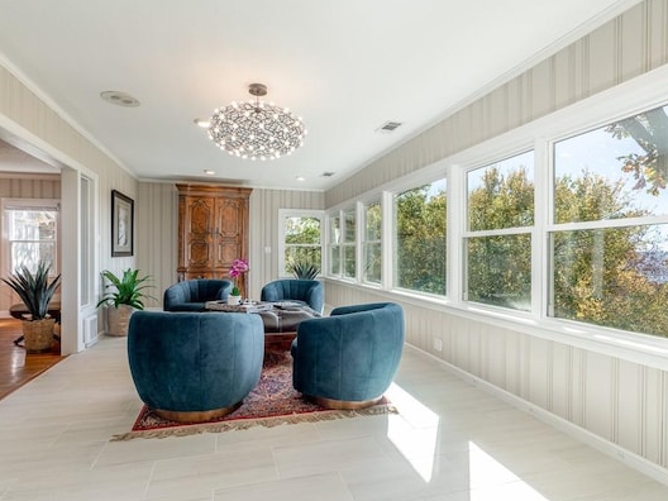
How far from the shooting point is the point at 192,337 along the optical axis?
223cm

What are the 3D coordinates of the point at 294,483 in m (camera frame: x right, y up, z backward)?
(-0.21, -1.20, -1.81)

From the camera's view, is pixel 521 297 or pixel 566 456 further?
pixel 521 297

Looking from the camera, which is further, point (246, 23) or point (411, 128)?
point (411, 128)

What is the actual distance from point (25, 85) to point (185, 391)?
288 cm

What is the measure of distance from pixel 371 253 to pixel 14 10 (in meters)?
4.70

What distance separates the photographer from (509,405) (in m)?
2.82

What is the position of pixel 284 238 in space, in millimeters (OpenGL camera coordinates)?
(-1087, 255, -7610)

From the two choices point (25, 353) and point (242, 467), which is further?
point (25, 353)

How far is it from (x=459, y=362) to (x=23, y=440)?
3433 mm

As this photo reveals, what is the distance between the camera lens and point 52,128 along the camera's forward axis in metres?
3.38

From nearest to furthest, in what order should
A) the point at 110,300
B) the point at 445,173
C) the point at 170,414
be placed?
the point at 170,414 → the point at 445,173 → the point at 110,300

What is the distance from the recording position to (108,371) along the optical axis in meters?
3.43

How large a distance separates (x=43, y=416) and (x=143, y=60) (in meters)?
2.67

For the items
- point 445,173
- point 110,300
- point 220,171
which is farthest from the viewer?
point 220,171

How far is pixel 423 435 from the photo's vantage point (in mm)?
2332

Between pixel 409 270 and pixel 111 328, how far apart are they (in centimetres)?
414

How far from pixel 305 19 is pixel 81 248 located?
3.66m

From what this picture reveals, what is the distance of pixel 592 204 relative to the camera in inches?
94.1

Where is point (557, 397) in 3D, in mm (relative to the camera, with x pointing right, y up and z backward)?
(1534, -1017, -2496)

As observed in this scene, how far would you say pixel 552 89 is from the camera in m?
2.56

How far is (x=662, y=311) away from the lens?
2.01 meters

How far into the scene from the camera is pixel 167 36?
2.30m
